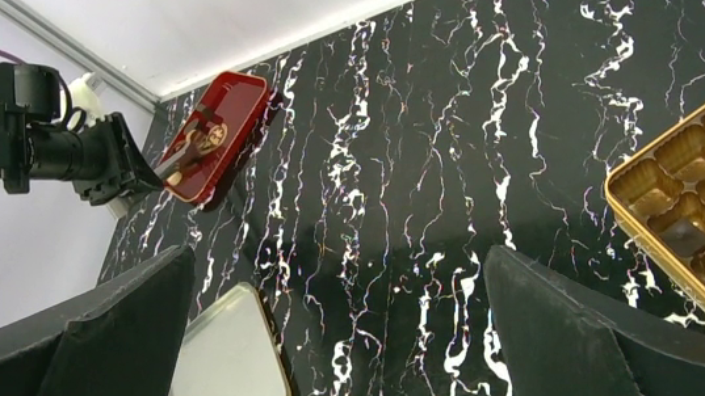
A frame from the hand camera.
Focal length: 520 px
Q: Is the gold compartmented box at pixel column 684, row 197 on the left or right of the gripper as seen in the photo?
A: right
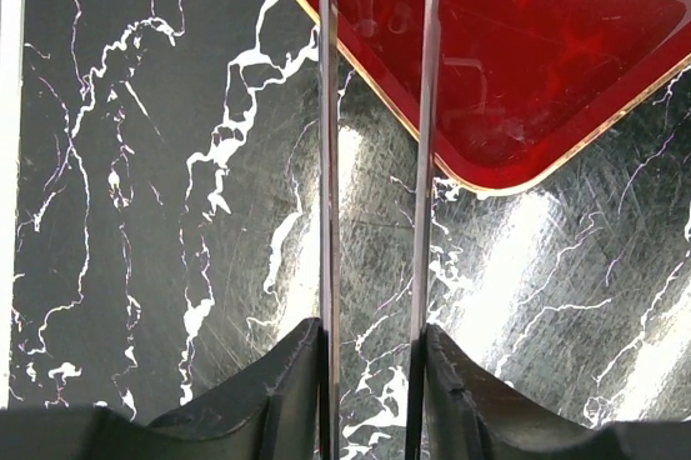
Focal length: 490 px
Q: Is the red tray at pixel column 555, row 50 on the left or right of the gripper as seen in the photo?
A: right
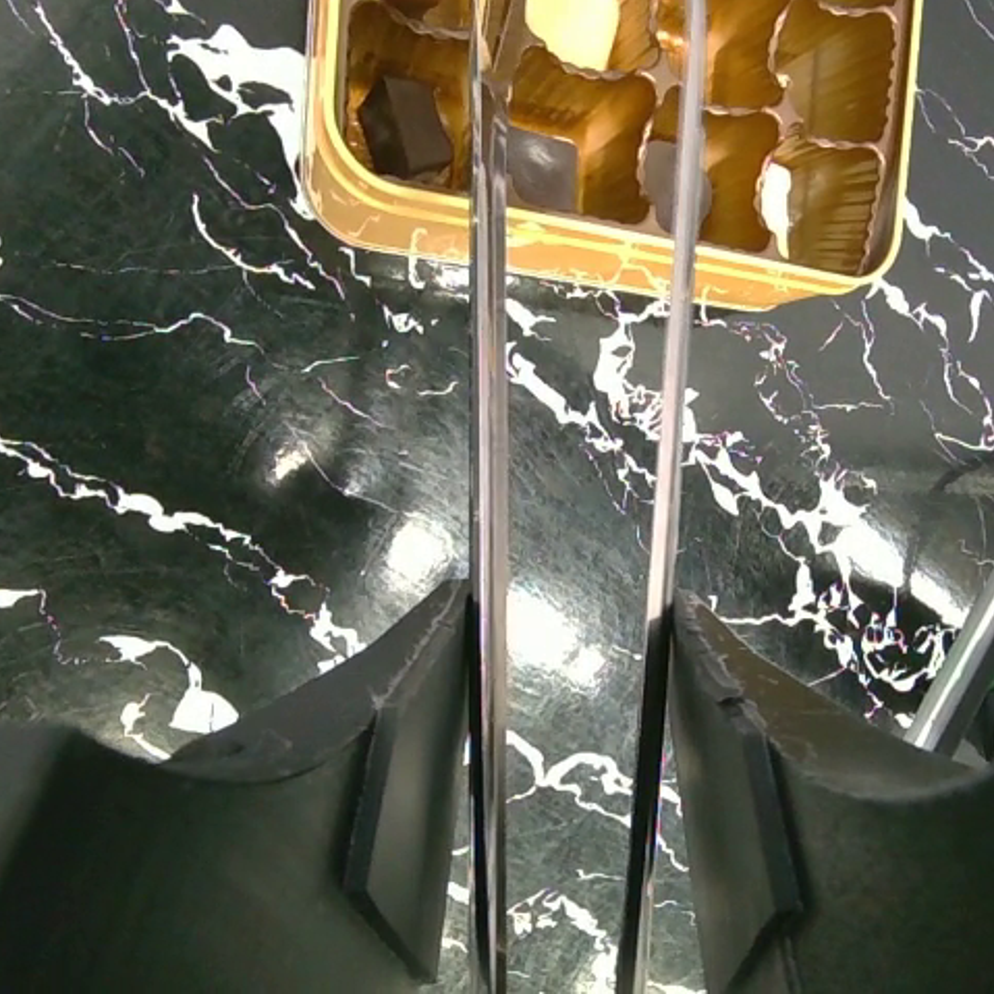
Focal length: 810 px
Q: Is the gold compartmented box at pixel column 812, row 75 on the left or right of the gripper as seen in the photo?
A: right
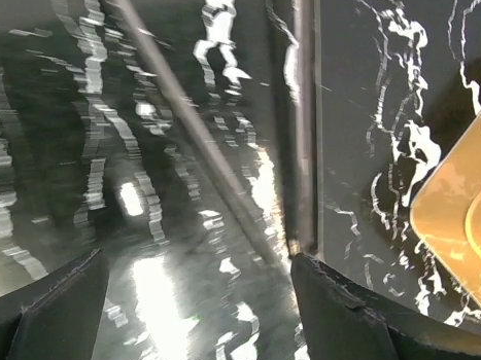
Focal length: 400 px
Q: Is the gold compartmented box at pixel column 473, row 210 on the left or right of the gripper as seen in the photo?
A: right
